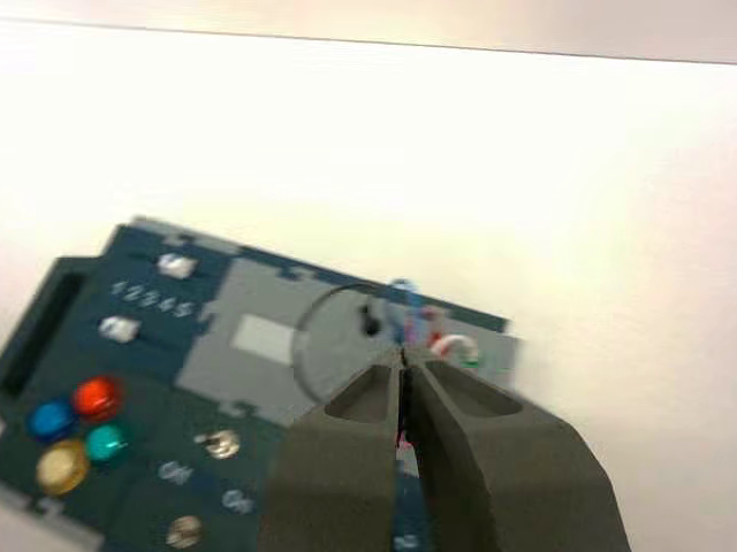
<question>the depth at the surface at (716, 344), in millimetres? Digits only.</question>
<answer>368</answer>
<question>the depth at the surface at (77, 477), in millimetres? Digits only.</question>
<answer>316</answer>
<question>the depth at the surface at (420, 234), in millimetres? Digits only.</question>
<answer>442</answer>
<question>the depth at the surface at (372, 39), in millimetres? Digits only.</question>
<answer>543</answer>
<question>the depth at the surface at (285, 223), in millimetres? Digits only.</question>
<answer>469</answer>
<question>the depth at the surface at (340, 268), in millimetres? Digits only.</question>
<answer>442</answer>
